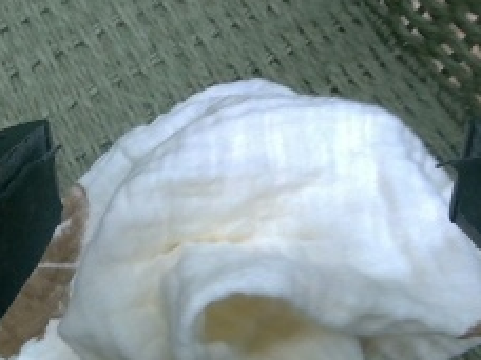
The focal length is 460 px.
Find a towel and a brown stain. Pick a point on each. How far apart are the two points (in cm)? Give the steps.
Towel: at (281, 268), depth: about 12.3 cm
Brown stain: at (41, 300), depth: about 16.1 cm
Gap in the image plane: about 8.3 cm
Depth gap = 16.1 - 12.3 = 3.8 cm
Distance = sqrt(gap in the image plane^2 + depth gap^2) = sqrt(8.3^2 + 3.8^2) = 9.1 cm
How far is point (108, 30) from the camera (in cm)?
20.6
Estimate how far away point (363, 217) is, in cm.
13.0
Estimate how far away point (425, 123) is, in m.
0.187
